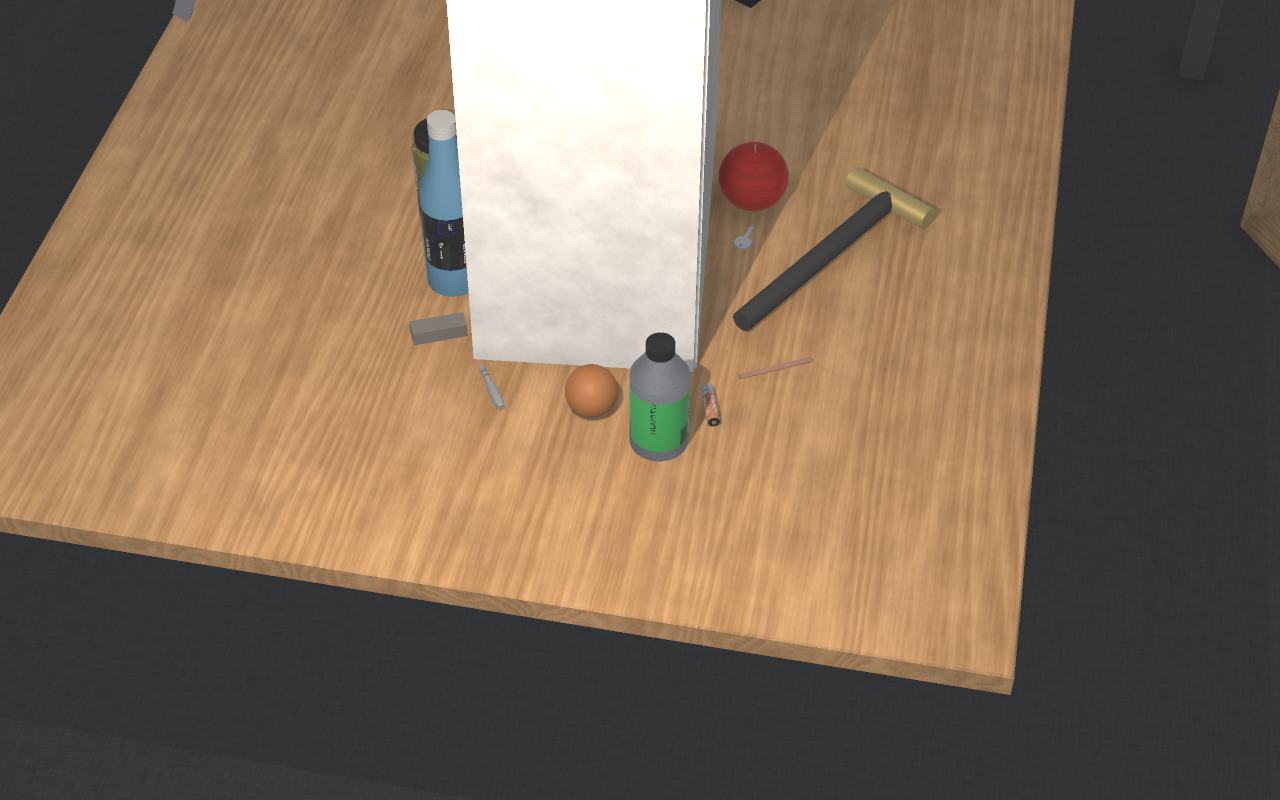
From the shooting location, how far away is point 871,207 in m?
2.406

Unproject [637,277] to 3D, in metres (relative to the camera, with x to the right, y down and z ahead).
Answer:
(-0.003, -0.127, 2.163)

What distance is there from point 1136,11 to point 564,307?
1.904 metres

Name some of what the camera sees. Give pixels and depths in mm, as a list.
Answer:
- plug [492, 389]: 2227 mm
- battery [710, 405]: 2207 mm

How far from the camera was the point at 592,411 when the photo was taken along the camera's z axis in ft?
7.161

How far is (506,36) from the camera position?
1949mm

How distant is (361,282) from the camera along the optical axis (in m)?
2.353

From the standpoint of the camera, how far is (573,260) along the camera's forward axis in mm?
2152

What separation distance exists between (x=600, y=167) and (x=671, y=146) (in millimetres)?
77

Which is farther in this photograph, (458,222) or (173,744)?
(173,744)

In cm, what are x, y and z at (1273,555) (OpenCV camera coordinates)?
(87.6, 21.5, 287.8)

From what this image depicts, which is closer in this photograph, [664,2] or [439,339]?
[664,2]

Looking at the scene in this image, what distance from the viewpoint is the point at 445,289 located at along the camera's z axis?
233.1 cm

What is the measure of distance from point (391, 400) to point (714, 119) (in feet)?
1.652

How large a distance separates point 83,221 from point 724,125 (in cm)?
77.1

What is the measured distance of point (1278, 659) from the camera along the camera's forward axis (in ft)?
9.049

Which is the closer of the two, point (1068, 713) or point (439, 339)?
point (439, 339)

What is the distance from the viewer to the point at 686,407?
2135 mm
